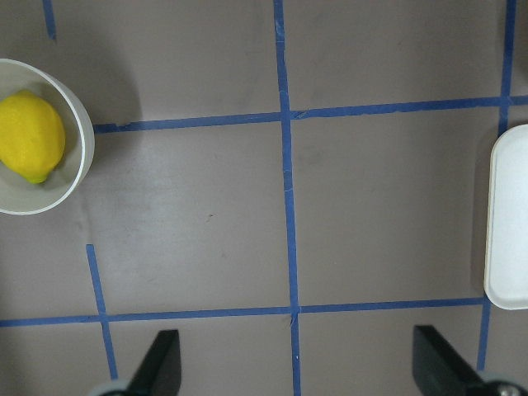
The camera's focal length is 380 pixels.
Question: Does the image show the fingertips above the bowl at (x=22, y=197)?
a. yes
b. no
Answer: b. no

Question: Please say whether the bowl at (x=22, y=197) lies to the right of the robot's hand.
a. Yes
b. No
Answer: b. No

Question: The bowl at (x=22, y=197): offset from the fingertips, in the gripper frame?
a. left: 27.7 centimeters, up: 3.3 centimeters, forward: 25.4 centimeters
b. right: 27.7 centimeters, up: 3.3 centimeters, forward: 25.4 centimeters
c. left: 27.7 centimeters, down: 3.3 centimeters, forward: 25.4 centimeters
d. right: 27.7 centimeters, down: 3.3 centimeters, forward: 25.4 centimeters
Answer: a. left: 27.7 centimeters, up: 3.3 centimeters, forward: 25.4 centimeters

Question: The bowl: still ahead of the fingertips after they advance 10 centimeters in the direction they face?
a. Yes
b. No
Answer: a. Yes

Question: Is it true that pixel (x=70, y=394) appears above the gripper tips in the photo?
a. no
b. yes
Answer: a. no

